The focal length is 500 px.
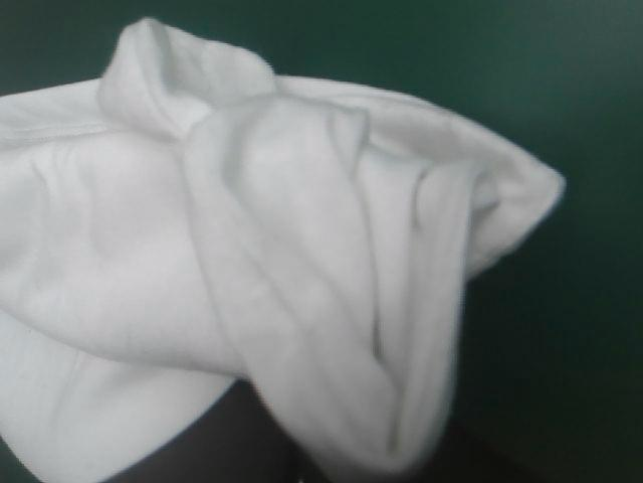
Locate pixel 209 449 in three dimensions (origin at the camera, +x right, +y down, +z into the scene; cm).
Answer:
(-1.5, 3.0, 6.6)

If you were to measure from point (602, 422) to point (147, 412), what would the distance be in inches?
4.02

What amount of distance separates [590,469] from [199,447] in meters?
0.078

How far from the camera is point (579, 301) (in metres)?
0.094

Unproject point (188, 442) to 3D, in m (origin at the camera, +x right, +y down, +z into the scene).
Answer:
(-0.018, 0.030, 0.068)

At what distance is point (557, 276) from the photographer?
0.095m

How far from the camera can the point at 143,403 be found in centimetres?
12.6

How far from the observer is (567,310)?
0.095 meters

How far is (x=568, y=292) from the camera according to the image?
0.094 meters

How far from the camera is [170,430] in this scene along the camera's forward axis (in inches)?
4.82

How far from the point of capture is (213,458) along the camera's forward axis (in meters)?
0.064

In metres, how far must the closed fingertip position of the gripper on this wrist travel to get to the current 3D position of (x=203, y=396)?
0.031

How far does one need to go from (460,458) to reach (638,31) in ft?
0.237

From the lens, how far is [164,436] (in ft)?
0.404

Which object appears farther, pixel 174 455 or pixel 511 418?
pixel 511 418

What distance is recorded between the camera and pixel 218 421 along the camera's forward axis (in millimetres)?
74

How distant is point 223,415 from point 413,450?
0.094 ft

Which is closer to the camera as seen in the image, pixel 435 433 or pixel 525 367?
pixel 435 433

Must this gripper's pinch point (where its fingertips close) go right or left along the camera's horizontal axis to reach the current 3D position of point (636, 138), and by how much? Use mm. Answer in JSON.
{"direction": "right", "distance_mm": 52}

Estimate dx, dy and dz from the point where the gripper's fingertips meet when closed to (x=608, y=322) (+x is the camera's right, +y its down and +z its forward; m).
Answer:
(0.051, -0.013, -0.031)

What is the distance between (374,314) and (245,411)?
0.097ft

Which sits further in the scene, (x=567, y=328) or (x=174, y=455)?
(x=567, y=328)

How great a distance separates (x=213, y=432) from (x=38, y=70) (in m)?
0.155

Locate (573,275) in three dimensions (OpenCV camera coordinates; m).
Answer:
(0.047, 0.011, 0.093)
